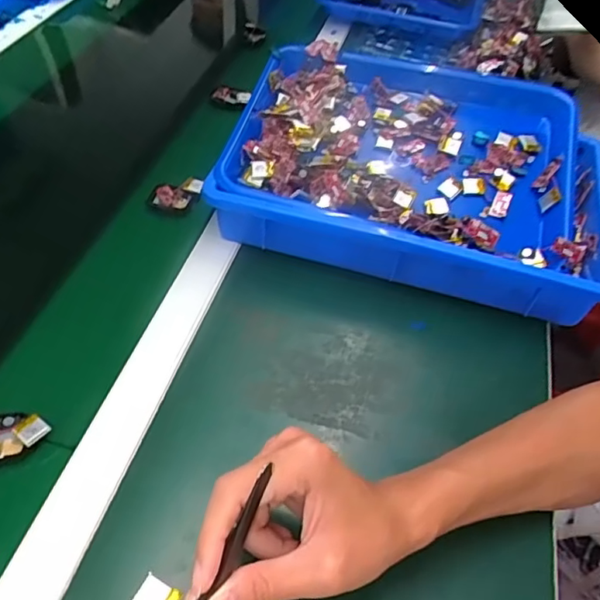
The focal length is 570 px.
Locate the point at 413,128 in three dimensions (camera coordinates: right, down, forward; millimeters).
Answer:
(119, -180, 606)

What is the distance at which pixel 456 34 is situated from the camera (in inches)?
34.17

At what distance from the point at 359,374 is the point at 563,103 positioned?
14.83 inches

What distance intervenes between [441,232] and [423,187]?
0.065m

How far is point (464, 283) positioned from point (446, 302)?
1.17 inches

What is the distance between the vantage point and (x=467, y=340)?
1.666ft

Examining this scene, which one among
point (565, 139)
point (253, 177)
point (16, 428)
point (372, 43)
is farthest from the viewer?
point (372, 43)

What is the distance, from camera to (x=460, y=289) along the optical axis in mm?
522

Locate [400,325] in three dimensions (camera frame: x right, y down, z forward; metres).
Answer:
(0.090, 0.023, 0.512)

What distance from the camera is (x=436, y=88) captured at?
2.066 feet

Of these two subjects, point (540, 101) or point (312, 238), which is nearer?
point (312, 238)

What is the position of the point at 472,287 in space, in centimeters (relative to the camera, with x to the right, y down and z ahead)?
(15.5, -1.1, 51.5)

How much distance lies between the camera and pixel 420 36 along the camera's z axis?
87.5cm

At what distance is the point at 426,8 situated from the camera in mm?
925

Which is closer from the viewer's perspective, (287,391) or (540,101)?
(287,391)

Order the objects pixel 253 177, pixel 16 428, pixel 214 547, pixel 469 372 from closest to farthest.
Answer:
pixel 214 547 < pixel 16 428 < pixel 469 372 < pixel 253 177

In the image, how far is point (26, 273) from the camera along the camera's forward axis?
1.346 metres

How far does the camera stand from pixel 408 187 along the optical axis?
1.830 feet

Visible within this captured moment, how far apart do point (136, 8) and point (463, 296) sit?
3.203ft

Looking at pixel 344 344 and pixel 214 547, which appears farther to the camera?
pixel 344 344

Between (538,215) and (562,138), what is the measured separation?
0.352 ft

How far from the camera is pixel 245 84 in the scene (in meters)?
0.942

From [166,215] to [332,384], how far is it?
0.256 m
